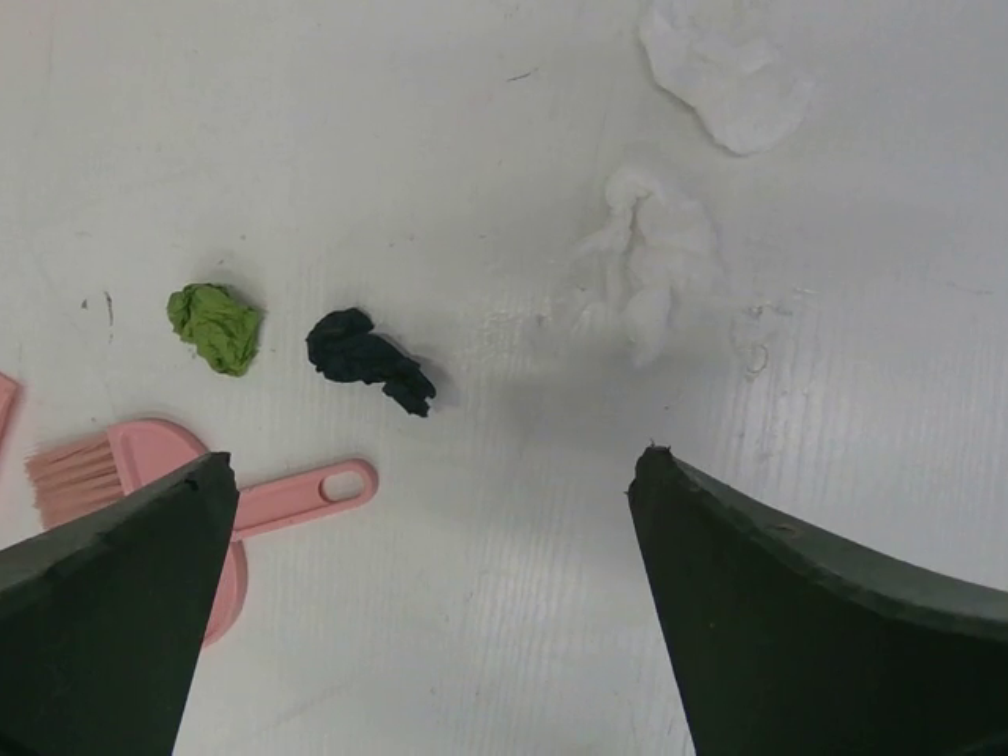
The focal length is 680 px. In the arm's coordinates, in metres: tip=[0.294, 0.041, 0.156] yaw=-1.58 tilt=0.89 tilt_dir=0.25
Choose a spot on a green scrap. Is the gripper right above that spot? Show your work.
Green scrap: pixel (214, 326)
Spot straight below the gripper: (541, 415)
Gap right in the picture: about -0.143 m
Gap up in the picture: about 0.039 m
Picture right, in the arm's axes = (cos(yaw), sin(yaw)) = (cos(-1.58), sin(-1.58)) = (-0.009, -1.000)
Picture up, in the arm's axes = (-sin(yaw), cos(yaw)) = (1.000, -0.009)
Move = gap right * picture right + gap up * picture up = -0.143 * (-0.009, -1.000) + 0.039 * (1.000, -0.009) = (0.040, 0.143) m
New position = tip + move = (0.294, 0.041) + (0.040, 0.143) = (0.334, 0.184) m
Length of the move = sqrt(0.040^2 + 0.143^2) = 0.148 m
Lined up (within 0.02 m)? 0.148 >= 0.02, so no
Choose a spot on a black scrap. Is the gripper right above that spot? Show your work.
Black scrap: pixel (366, 356)
Spot straight below the gripper: (541, 415)
Gap right in the picture: about -0.072 m
Gap up in the picture: about 0.025 m
Picture right, in the arm's axes = (cos(yaw), sin(yaw)) = (cos(-1.58), sin(-1.58)) = (-0.009, -1.000)
Picture up, in the arm's axes = (-sin(yaw), cos(yaw)) = (1.000, -0.009)
Move = gap right * picture right + gap up * picture up = -0.072 * (-0.009, -1.000) + 0.025 * (1.000, -0.009) = (0.026, 0.072) m
New position = tip + move = (0.294, 0.041) + (0.026, 0.072) = (0.320, 0.113) m
Length of the move = sqrt(0.026^2 + 0.072^2) = 0.077 m
Lined up (within 0.02 m)? 0.077 >= 0.02, so no
